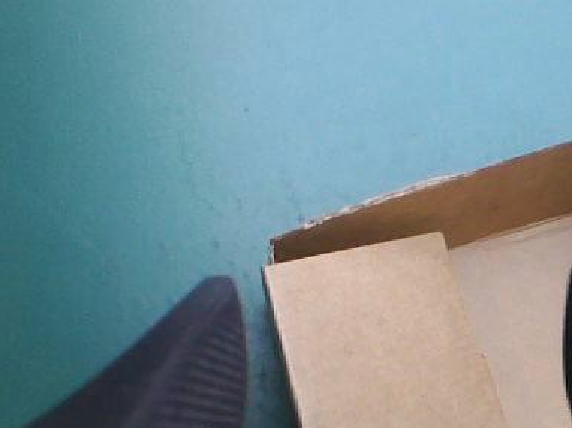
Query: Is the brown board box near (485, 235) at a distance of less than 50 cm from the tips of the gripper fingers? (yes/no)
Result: yes
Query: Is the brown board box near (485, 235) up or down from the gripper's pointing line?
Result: down
